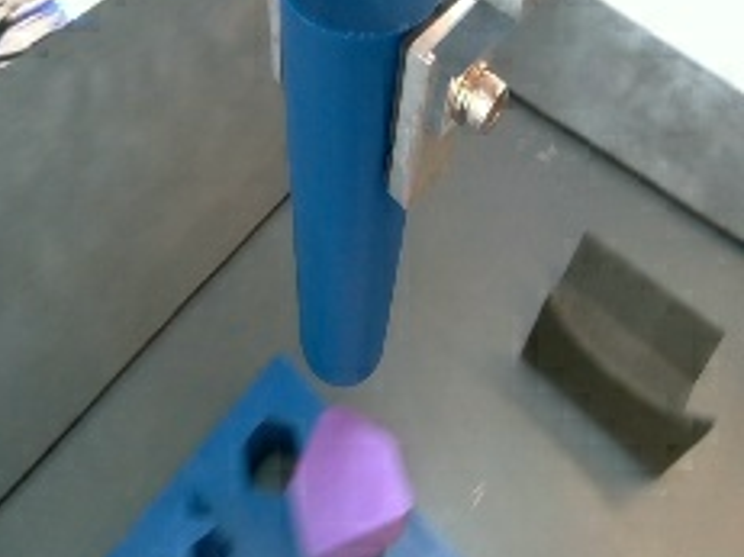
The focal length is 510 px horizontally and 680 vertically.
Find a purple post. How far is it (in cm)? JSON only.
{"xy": [349, 500], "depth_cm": 24.2}
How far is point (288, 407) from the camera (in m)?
0.37
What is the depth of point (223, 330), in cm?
46.3
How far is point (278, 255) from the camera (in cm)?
50.2
